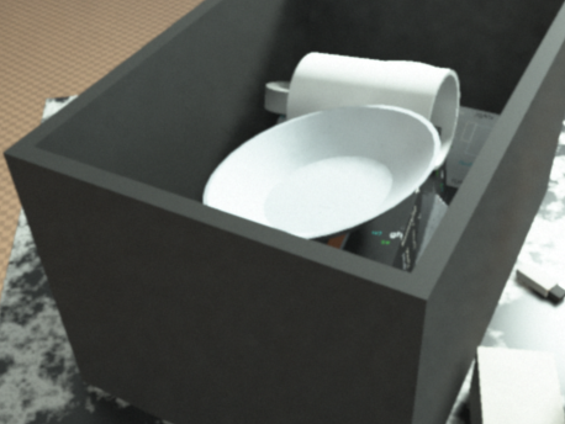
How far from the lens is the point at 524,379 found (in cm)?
51.0

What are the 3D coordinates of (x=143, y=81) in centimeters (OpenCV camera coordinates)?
(-9.6, -9.0, 52.1)

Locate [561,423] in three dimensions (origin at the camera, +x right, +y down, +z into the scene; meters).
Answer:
(0.177, 0.134, 0.483)

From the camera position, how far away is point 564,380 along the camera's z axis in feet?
1.862

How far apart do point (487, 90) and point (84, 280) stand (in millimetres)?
400

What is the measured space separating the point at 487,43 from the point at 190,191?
28.6cm

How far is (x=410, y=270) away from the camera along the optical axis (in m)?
0.497

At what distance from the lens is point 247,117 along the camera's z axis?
0.673 meters

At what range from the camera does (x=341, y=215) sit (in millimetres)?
458

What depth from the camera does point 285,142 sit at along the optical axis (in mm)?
530

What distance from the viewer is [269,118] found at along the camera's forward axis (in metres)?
0.714

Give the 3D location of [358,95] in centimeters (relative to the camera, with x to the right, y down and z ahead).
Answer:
(5.3, -8.1, 52.7)

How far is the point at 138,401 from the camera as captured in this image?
556 millimetres

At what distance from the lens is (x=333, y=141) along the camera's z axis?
0.524 metres
